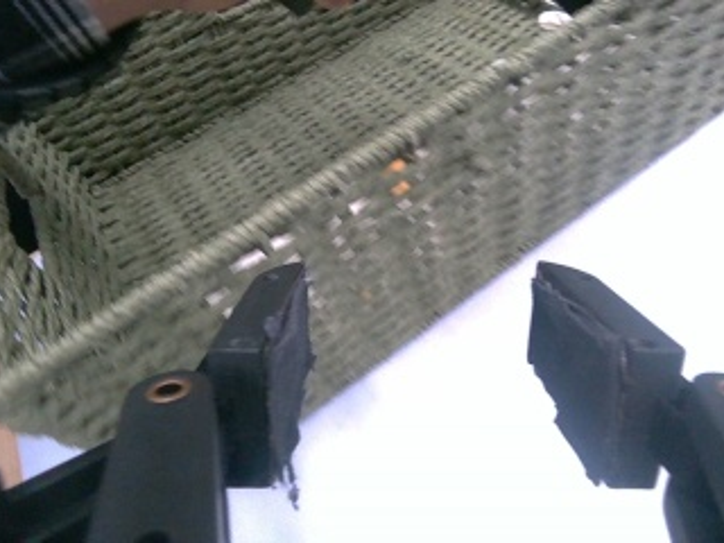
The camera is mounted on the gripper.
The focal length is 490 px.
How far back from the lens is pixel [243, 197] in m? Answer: 0.329 m.
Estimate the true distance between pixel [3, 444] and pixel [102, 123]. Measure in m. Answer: 0.212 m.
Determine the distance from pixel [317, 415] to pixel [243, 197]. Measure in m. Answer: 0.163 m.
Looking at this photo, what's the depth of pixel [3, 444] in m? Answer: 0.283 m.
